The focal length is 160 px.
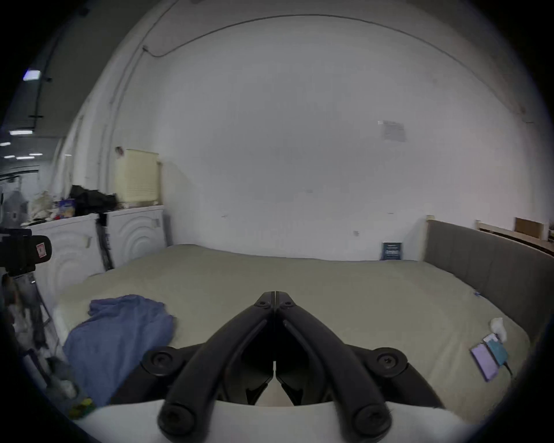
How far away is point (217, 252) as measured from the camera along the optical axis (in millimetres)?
1134

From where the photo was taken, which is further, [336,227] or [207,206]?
[207,206]

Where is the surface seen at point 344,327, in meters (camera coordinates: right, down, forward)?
(0.214, 0.336, 0.424)

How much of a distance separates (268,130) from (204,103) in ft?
2.429

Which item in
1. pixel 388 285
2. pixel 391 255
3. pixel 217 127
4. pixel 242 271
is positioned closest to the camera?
pixel 388 285

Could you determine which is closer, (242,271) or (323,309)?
(323,309)

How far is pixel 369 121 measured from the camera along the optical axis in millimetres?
936

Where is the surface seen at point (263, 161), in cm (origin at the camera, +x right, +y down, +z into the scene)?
(-9.6, -43.3, 111.9)

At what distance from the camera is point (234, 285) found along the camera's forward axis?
69.2 cm

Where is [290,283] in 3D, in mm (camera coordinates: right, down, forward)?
(65, 293, 740)

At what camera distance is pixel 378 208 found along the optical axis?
100.5 centimetres

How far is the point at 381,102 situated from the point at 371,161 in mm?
550

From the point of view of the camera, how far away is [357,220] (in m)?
1.045

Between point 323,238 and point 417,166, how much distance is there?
0.933 m

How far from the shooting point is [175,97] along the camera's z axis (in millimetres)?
1189

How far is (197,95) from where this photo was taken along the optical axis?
115.0cm

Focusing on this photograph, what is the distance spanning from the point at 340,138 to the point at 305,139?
0.250 m

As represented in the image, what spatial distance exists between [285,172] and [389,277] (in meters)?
0.932

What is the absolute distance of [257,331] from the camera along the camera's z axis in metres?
0.068

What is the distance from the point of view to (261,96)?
3.463 ft

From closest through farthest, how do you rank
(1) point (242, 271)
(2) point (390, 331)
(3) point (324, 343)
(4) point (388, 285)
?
1. (3) point (324, 343)
2. (2) point (390, 331)
3. (4) point (388, 285)
4. (1) point (242, 271)

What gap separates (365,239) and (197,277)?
1.080 metres

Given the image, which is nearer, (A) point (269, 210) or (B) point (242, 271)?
(B) point (242, 271)
